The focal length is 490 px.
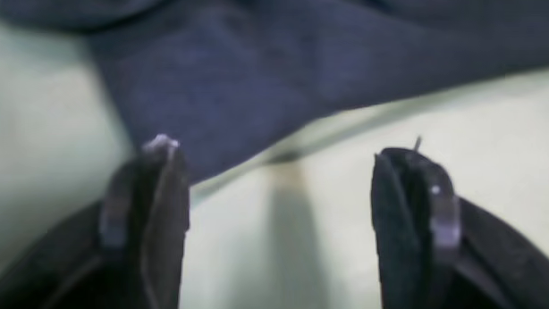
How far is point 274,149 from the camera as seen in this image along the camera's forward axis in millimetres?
169

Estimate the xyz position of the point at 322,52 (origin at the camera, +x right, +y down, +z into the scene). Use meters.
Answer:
(0.016, -0.034, 0.169)

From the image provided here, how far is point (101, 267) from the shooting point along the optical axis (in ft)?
0.249

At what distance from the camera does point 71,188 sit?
152 mm

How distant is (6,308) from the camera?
64mm

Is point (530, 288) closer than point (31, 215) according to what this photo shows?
Yes

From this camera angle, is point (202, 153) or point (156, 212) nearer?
point (156, 212)

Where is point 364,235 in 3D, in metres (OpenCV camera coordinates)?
(0.032, 0.029, 0.169)

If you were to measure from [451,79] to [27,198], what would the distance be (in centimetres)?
15.2

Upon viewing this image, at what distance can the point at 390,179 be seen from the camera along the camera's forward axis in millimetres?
92

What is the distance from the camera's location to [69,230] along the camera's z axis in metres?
0.083

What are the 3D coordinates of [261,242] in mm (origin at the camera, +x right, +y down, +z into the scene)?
(-4, 30, 161)

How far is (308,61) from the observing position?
167mm

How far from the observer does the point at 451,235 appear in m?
0.074

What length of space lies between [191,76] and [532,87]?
13.5 cm

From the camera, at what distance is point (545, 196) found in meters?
0.188

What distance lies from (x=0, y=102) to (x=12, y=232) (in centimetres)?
4.0

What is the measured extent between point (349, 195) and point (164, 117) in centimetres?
6.8

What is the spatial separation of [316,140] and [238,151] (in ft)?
0.099

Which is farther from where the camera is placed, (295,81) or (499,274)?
(295,81)

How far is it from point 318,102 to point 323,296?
0.066 metres
